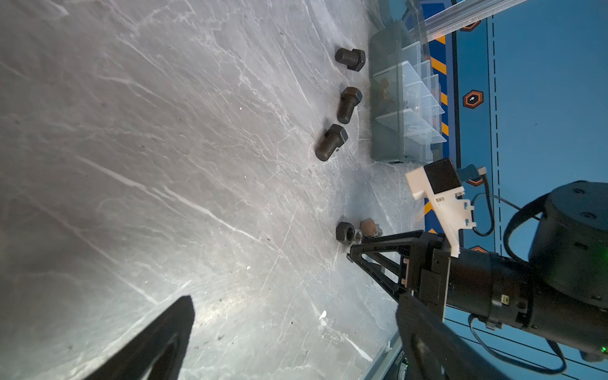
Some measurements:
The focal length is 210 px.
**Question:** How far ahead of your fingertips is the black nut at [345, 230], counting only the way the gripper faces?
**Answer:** 15.2 cm

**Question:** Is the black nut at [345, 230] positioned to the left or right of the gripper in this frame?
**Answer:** Right

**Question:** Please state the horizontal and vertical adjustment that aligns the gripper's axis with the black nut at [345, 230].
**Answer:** Right 6.3 cm, then down 7.7 cm

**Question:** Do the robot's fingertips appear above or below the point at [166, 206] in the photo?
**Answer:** Below

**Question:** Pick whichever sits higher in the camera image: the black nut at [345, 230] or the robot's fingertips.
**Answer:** The black nut at [345, 230]

